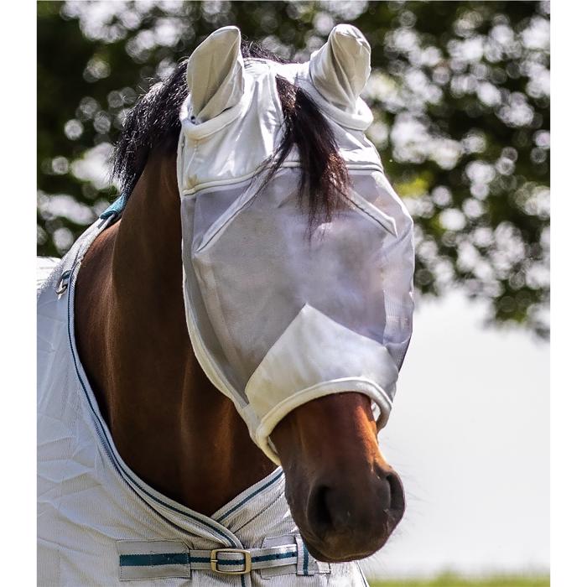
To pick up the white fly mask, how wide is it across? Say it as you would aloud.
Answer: One foot.
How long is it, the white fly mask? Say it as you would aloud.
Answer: Two feet.
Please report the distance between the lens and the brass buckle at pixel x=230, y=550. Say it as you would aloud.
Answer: Seven feet.
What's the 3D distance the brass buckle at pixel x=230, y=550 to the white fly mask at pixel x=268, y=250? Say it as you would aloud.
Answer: Two feet.
